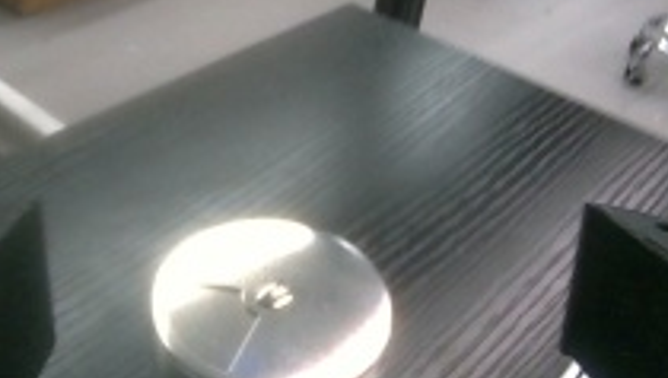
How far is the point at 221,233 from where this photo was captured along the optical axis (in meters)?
0.119

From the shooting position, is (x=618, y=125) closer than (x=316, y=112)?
No

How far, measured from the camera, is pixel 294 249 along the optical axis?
11.8 cm

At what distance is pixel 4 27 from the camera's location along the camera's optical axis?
6.723ft

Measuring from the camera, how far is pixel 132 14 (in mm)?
2227

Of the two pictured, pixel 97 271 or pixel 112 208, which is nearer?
pixel 97 271

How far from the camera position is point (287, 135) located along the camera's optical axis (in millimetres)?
283

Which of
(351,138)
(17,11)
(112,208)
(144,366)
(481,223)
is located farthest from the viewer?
(17,11)

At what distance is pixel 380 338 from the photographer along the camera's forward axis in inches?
4.19

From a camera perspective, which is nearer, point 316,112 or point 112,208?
point 112,208

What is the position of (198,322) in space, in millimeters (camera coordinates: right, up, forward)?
(-21, -20, 103)

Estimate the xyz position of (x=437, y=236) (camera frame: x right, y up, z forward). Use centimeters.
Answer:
(3.5, -1.7, 24.9)

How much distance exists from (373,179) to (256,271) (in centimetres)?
15.9

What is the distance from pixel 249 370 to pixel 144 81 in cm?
192.9

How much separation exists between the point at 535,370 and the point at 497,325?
1.8 cm

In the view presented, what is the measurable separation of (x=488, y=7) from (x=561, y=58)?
0.372 m

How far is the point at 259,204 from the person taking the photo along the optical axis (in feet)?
0.813

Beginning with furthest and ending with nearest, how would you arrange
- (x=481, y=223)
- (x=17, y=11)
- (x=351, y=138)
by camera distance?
(x=17, y=11)
(x=351, y=138)
(x=481, y=223)

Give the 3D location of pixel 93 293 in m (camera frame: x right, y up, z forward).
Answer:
(-0.073, -0.032, 0.203)

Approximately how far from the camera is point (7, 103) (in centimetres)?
164.5

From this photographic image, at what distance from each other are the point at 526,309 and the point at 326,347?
14.0cm

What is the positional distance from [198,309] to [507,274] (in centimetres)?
15.6

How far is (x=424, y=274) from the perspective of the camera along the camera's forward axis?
0.764 feet
